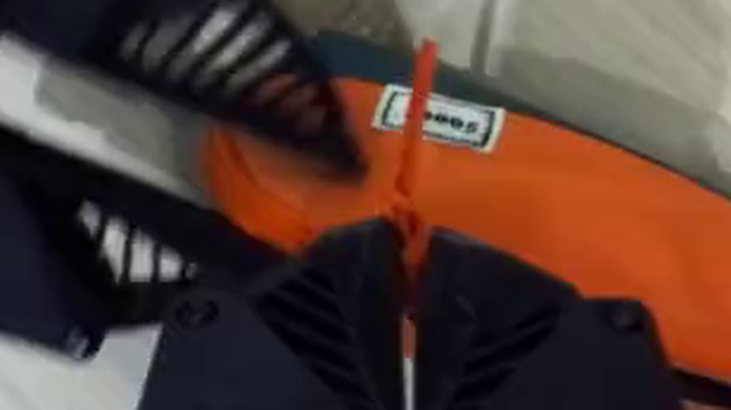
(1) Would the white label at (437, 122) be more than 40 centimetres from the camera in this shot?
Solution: No
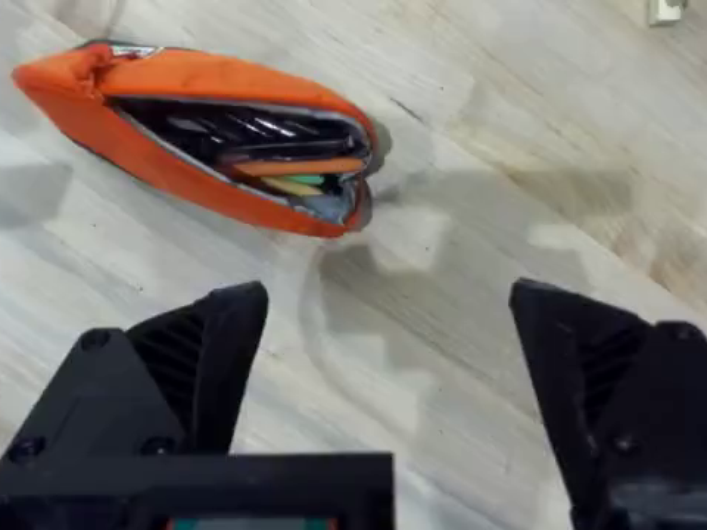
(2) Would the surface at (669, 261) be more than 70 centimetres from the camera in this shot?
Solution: No
